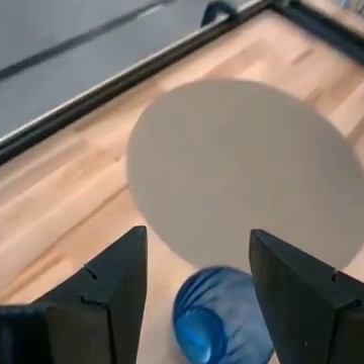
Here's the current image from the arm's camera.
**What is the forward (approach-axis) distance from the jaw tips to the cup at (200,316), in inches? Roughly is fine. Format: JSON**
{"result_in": 7}

